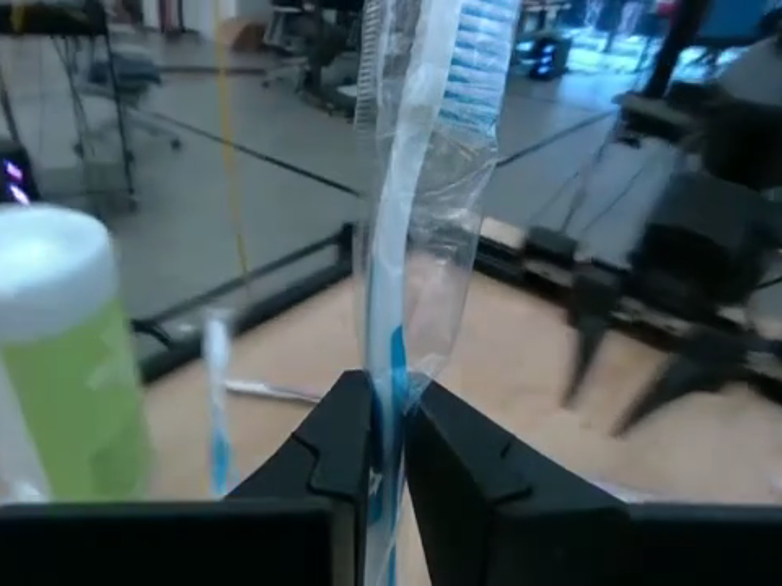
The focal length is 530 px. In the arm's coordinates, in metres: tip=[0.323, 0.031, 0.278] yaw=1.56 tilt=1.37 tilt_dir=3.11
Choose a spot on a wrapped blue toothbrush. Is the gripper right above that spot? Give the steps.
Wrapped blue toothbrush: pixel (399, 244)
Where the gripper would land: (383, 390)
Error right in the picture ≈ -0.001 m
Error up in the picture ≈ 0.004 m
Picture right, in the arm's axes = (cos(yaw), sin(yaw)) = (cos(1.56), sin(1.56)) = (0.011, 1.000)
Picture up, in the arm's axes = (-sin(yaw), cos(yaw)) = (-1.000, 0.011)
Move = error right · picture right + error up · picture up = -0.001 · (0.011, 1.000) + 0.004 · (-1.000, 0.011) = (-0.004, -0.001) m
Target = tip + move = (0.323, 0.031) + (-0.004, -0.001) = (0.319, 0.030) m
Length of the move = √((-0.004)² + (-0.001)²) = 0.004 m
Lined up (within 0.02 m)? 0.004 < 0.02, so yes
